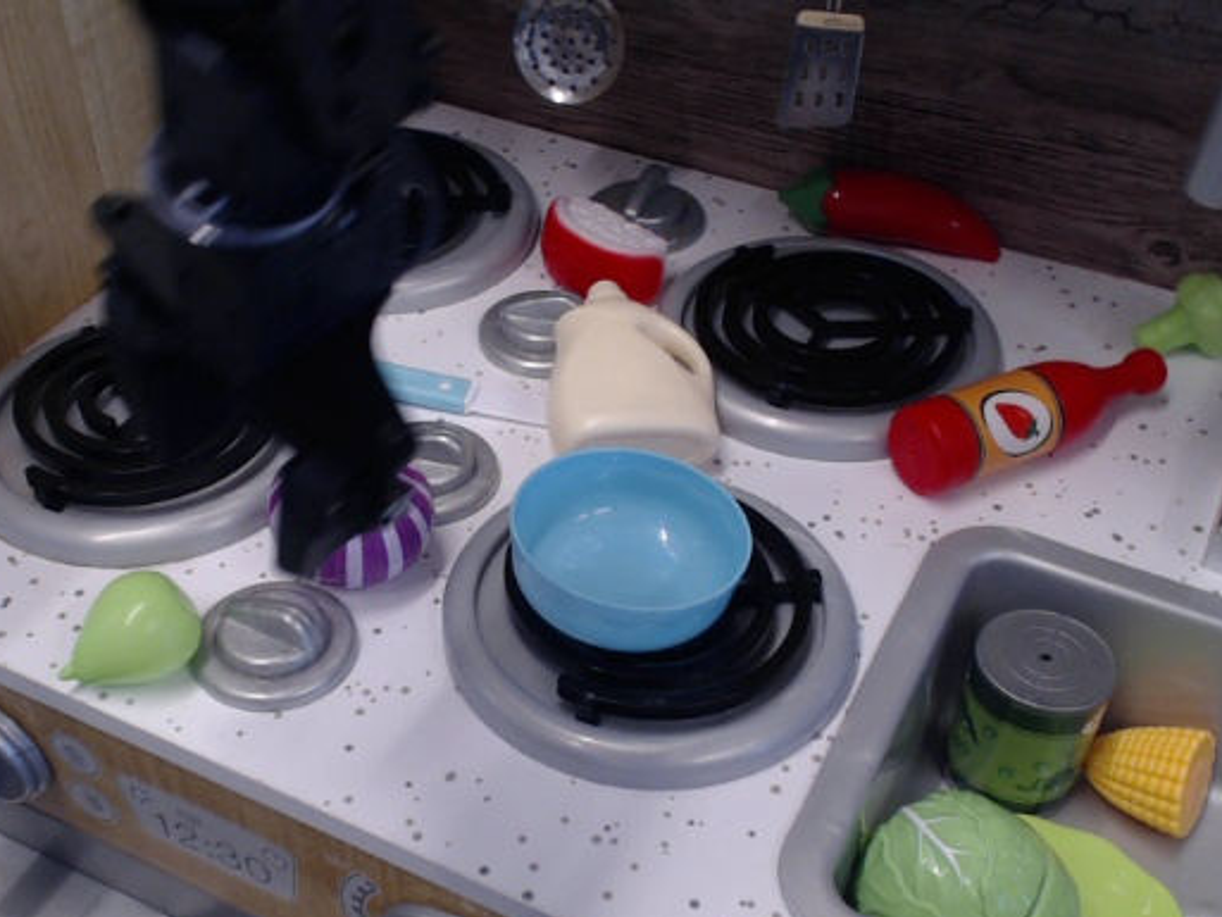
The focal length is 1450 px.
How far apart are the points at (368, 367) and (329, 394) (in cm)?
1.2
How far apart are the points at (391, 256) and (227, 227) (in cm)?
5.7
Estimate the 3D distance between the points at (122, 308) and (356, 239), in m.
0.07
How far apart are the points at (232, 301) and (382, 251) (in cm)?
4.0
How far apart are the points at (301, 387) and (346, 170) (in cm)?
5.7
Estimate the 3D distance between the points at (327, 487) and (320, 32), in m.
0.11
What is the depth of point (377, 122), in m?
0.29
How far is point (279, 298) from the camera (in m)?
0.31
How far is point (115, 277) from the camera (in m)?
0.35
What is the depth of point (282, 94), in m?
0.27
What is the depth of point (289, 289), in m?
0.31
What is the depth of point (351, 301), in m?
0.34
